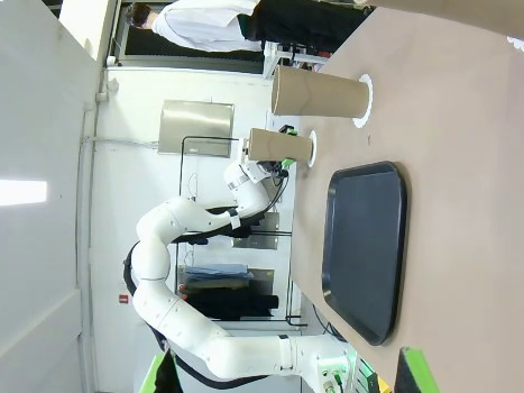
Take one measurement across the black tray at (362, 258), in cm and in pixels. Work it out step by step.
Actual size ≈ 26.3 cm
Opposite edges: (357, 331), (370, 165)
Size in the image = sqrt((370 - 357)^2 + (331 - 165)^2) = 167 px
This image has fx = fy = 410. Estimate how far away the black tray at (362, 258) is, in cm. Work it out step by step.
Depth = focal length * actual size / size in the image = 410 * 26.3 / 167 = 64.6 cm
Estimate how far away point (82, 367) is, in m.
3.94
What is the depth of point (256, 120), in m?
4.37
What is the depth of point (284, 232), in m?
4.49
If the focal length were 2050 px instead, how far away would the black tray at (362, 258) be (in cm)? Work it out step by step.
Depth = focal length * actual size / size in the image = 2050 * 26.3 / 167 = 322.8 cm
